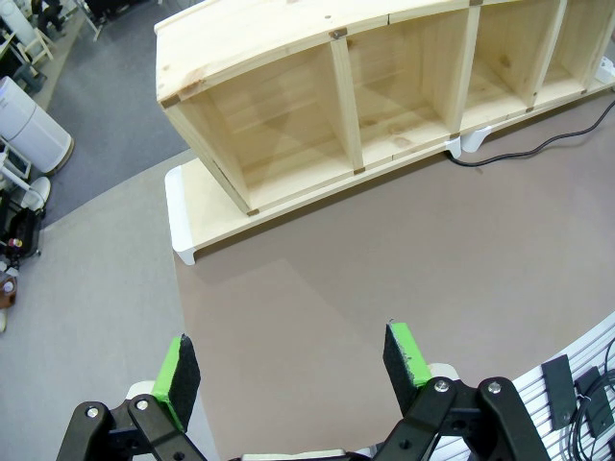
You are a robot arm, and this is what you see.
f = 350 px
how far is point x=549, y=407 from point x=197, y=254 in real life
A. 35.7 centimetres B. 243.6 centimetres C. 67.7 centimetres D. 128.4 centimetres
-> C
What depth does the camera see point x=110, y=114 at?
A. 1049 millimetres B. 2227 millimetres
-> B
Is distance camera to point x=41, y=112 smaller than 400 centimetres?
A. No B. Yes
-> B
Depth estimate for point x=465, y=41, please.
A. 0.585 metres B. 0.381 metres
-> B
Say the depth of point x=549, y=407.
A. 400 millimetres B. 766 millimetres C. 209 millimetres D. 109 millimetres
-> A
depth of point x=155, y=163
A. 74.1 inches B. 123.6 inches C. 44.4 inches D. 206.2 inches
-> A
